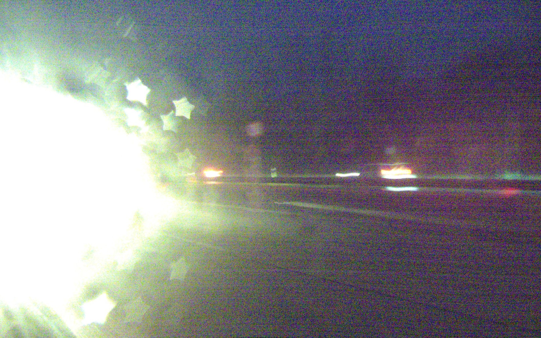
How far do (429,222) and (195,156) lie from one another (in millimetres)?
43380

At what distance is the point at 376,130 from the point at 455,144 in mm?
10576

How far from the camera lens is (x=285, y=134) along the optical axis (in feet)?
109

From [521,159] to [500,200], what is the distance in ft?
61.4

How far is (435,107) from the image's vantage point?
30244 mm

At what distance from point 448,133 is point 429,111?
273 inches

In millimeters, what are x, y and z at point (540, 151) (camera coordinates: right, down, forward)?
(18669, -1079, 19155)

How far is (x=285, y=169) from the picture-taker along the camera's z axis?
32.4 metres

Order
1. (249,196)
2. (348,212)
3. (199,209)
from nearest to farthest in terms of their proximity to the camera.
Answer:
(348,212), (199,209), (249,196)

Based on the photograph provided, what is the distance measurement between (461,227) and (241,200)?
8394mm

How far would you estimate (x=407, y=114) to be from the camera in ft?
110

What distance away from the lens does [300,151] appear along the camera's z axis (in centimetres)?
3448

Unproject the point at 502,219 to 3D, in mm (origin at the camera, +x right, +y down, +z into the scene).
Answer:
(5454, 1162, 6499)

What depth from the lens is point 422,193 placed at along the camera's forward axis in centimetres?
764

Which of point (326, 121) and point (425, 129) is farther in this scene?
point (326, 121)

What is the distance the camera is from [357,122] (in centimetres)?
2986

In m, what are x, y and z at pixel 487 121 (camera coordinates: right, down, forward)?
(16.91, -3.43, 21.48)

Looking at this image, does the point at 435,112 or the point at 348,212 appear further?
the point at 435,112

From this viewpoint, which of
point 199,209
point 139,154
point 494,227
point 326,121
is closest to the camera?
point 494,227

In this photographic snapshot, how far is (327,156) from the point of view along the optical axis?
98.9 ft

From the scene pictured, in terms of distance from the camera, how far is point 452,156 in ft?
71.8

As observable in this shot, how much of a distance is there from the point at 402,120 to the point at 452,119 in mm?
8414
